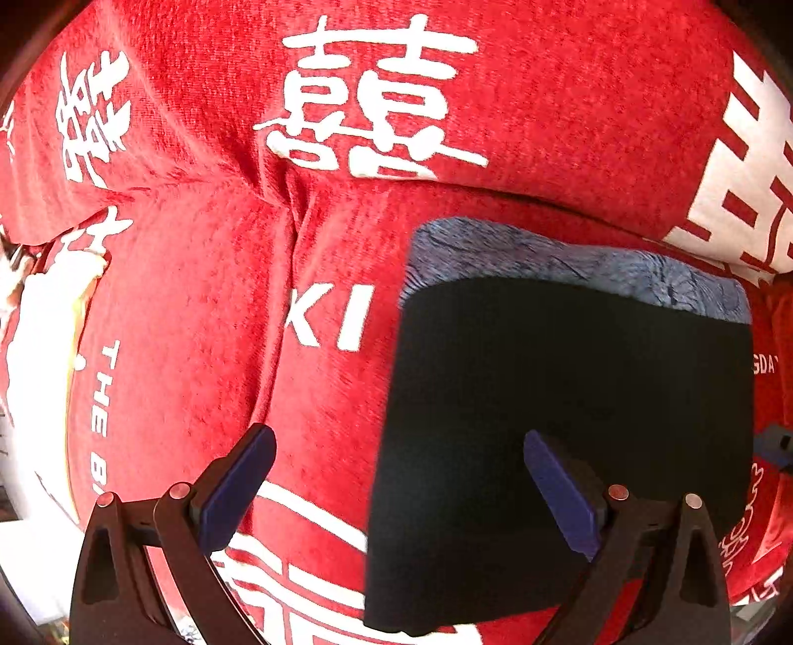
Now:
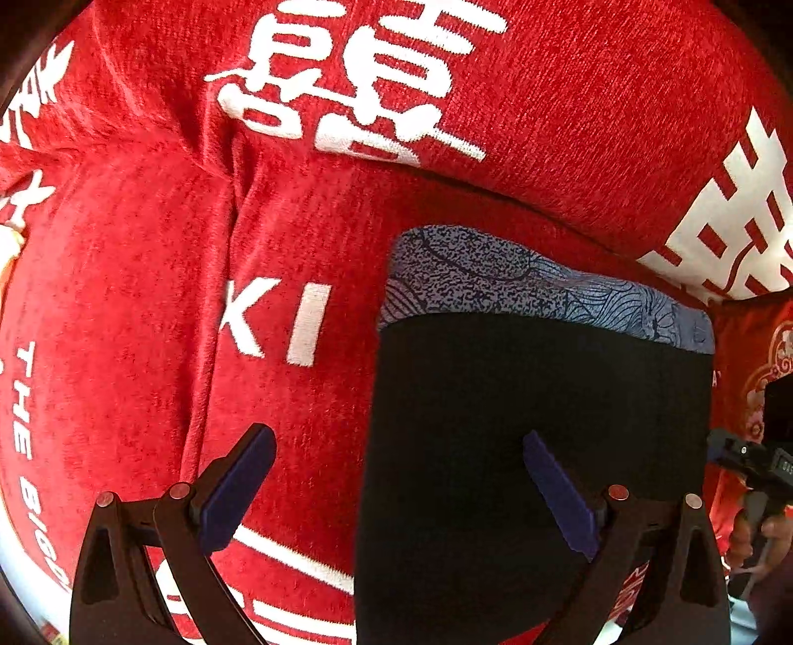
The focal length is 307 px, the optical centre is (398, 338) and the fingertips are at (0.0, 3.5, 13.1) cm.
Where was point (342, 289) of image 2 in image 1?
[383, 288]
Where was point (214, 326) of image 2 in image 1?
[280, 324]
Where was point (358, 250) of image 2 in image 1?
[395, 255]
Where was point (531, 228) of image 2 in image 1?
[551, 221]
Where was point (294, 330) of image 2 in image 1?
[343, 322]
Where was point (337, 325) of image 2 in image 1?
[379, 317]
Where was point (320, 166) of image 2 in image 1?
[362, 190]
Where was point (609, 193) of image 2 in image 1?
[612, 175]
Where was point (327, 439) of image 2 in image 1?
[368, 411]
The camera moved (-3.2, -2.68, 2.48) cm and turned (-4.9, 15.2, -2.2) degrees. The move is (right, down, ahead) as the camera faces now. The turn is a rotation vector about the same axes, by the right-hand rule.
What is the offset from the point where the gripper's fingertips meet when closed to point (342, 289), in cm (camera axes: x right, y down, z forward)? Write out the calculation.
In image 1: (383, 288)
Lens distortion: small
Corrected for the turn = (383, 288) rotated by (4.9, -15.2, 2.2) degrees = (300, 255)
Parallax in x = 300 - 342 = -42 px
Pixels from centre = 300 - 398 = -98 px
Depth = (focal length · move right - pixels from centre · move ahead) / parallax = (307 · (-3.2) - (-98) · 2.48) / (-42) = (-982.4 - (-243.04)) / (-42) = -739.36 / (-42) = 17.6 cm
Right of the camera = (x - centre x) · depth / focal length = (342 - 398) · 17.6 / 307 = -3.2 cm
Down from the camera = (y - centre y) · depth / focal length = (289 - 338) · 17.6 / 307 = -2.8 cm
Offset = (right, down, depth) - fingertips = (-3.2, -2.8, 17.6) - (0.0, 3.5, 13.1) = (-3.2, -6.3, 4.5) cm
Would the fingertips close on that exact spot? no
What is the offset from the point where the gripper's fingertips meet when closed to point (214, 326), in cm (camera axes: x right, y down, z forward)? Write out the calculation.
In image 1: (280, 324)
Lens distortion: too large to triangulate
Depth by eye ≈ 17.7 cm
Right of the camera ≈ -12.2 cm
Down from the camera ≈ -0.8 cm
Offset = (right, down, depth) - fingertips = (-12.2, -0.8, 17.7) - (0.0, 3.5, 13.1) = (-12.2, -4.3, 4.6) cm
Would the fingertips close on that exact spot? no
